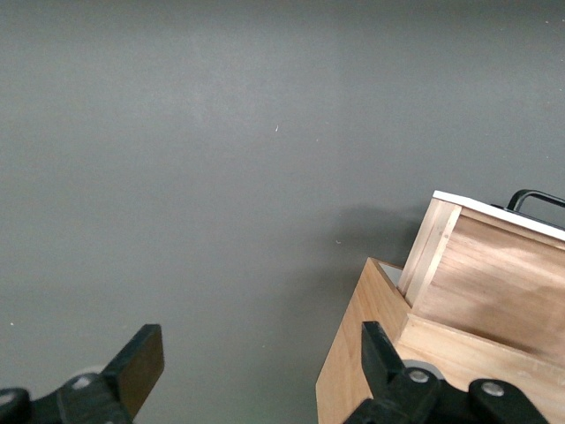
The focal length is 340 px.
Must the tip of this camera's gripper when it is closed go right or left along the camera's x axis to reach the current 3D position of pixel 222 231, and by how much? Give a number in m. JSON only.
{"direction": "left", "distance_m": 0.092}

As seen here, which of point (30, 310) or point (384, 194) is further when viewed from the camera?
point (30, 310)

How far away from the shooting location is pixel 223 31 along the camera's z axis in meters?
0.504

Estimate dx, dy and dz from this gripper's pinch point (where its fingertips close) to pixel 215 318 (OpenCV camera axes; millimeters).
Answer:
(-110, 116, 429)

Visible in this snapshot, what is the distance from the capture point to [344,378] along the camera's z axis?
18.78 inches

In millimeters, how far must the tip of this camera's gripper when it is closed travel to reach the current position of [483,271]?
374

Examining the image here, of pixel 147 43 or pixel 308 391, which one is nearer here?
pixel 147 43

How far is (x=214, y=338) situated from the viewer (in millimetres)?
601

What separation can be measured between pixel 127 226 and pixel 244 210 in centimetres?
19.7

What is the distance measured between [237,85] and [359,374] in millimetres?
441

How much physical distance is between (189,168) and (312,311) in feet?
1.028

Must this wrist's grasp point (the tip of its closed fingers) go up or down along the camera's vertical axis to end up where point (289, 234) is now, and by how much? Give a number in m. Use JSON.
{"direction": "up", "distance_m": 0.032}

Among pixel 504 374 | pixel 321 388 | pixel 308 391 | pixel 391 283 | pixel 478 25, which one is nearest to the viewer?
pixel 504 374

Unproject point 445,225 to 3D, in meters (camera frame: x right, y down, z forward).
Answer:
(0.177, 0.011, 0.377)

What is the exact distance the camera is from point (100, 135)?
538mm

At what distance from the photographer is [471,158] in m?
0.529

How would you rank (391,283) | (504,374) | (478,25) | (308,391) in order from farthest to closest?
1. (308,391)
2. (478,25)
3. (391,283)
4. (504,374)

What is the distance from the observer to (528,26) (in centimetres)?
49.1

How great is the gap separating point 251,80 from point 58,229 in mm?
403

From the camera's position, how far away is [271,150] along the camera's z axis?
535 millimetres

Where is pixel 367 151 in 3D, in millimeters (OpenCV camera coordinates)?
(128, -100, 531)

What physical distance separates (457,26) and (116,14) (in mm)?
503

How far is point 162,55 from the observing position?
0.512 meters

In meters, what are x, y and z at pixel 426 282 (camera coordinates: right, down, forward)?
(0.159, 0.075, 0.382)

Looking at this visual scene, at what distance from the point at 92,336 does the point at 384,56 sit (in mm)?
676

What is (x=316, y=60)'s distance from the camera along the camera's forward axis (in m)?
0.508
